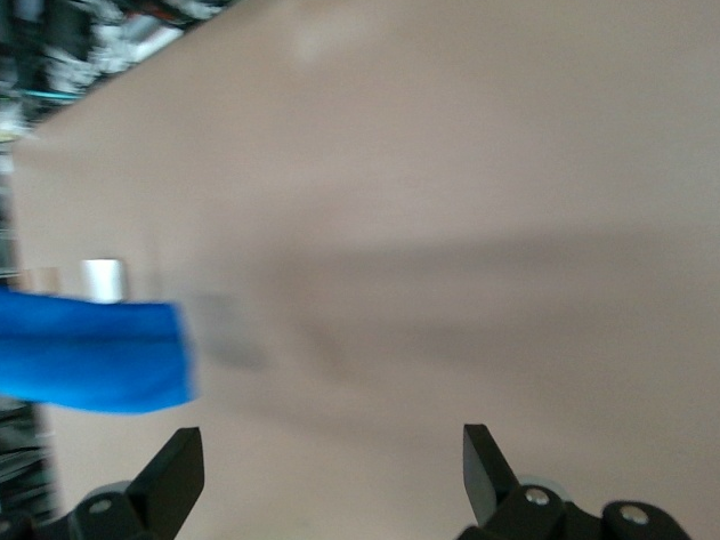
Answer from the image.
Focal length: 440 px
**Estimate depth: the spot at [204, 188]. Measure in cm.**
About 59.2cm.

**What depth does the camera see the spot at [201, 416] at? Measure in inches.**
About 25.9in.

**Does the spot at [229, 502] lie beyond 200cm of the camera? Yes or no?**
No.

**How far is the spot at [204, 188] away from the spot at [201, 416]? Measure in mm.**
About 335mm.

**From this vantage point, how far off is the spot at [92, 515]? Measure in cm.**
About 10.0cm.

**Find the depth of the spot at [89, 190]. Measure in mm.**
About 813mm.

